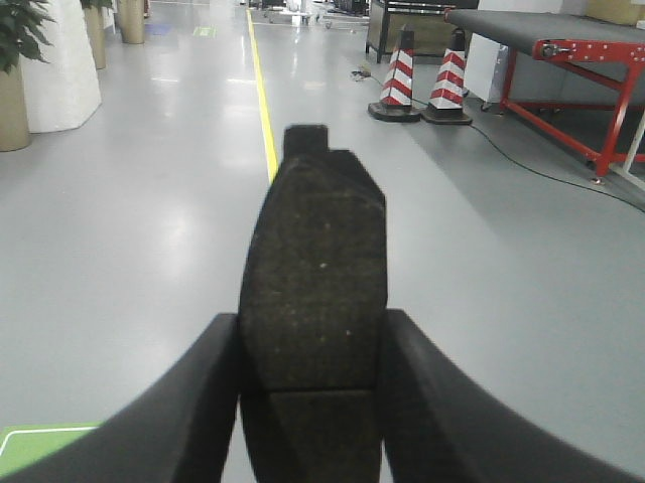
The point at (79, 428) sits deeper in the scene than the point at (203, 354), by 3.7 feet.
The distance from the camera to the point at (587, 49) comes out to 8.2 feet.
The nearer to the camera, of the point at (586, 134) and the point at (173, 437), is the point at (173, 437).
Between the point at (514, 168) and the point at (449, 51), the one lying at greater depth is the point at (449, 51).
